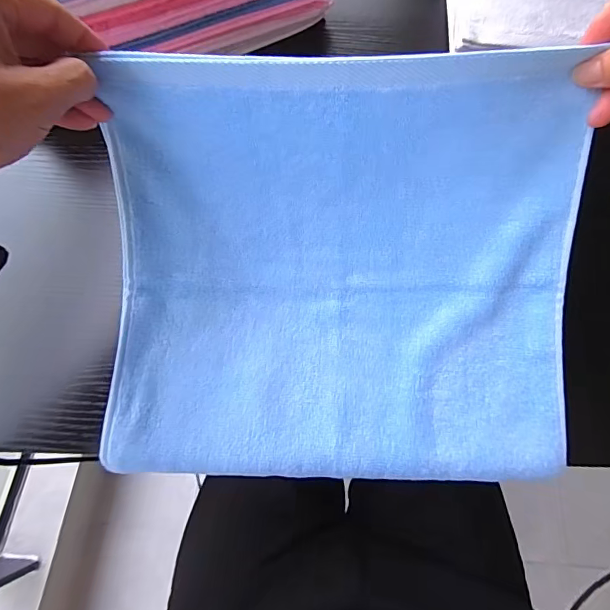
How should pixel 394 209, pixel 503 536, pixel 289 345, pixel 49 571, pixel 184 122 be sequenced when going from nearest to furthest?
1. pixel 184 122
2. pixel 394 209
3. pixel 289 345
4. pixel 503 536
5. pixel 49 571

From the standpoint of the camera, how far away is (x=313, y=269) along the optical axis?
0.343m

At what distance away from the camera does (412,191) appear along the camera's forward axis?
1.003 feet

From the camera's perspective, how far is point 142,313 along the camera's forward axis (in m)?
0.342

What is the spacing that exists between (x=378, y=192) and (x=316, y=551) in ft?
1.163

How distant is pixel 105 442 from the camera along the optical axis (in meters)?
0.331

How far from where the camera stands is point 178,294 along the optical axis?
34.7 centimetres

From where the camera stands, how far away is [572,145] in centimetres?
26.5

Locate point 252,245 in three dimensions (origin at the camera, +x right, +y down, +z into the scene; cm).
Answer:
(-4.0, -5.0, 34.0)

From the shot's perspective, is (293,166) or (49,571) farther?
(49,571)

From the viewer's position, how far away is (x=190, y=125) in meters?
0.285

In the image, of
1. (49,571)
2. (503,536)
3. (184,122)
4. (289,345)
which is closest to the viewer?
(184,122)

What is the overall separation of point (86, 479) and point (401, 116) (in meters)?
0.934

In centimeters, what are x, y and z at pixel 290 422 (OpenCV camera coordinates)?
(-0.8, 8.2, 33.2)

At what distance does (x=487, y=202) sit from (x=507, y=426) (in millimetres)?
167

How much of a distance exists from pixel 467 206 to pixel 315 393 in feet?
0.593

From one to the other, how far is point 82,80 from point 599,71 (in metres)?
0.302

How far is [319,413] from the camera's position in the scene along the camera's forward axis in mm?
333

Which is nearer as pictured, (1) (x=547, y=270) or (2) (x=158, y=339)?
(1) (x=547, y=270)

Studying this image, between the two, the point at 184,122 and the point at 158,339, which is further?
the point at 158,339

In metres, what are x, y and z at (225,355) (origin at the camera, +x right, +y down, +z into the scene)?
(-0.059, 0.035, 0.346)

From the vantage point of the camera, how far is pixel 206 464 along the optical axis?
13.00 inches

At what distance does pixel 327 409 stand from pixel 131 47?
36.7 cm
